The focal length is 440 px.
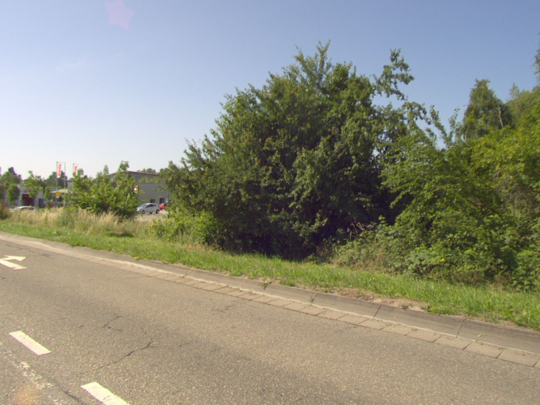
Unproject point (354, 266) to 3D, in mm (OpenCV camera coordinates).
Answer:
(1864, 1369, 9705)

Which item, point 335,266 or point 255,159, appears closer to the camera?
point 335,266

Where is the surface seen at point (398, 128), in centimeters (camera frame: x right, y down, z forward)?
(333, -187, 1133)

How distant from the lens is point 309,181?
420 inches

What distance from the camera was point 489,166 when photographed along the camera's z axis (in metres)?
9.72

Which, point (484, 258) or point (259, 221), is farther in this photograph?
point (259, 221)

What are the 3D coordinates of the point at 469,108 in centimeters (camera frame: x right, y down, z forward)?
(2456, -1126, 5385)

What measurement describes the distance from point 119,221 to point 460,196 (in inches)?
833

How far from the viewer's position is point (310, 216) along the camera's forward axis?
11635 mm

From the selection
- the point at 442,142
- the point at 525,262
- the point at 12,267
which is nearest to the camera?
the point at 525,262

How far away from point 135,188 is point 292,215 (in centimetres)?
1813

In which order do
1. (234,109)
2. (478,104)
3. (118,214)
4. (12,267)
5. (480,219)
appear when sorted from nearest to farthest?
(480,219), (12,267), (234,109), (118,214), (478,104)

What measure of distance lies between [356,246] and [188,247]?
570cm

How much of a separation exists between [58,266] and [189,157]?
13.7ft

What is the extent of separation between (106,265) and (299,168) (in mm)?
5211

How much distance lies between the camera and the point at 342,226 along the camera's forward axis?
12.0 m

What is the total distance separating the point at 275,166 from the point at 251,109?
212 centimetres

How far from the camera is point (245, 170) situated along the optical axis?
39.2 feet

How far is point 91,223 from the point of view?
76.3ft

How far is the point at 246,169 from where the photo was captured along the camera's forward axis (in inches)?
427

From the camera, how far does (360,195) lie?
38.8 feet

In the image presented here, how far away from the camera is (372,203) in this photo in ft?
37.4

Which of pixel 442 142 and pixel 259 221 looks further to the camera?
pixel 259 221
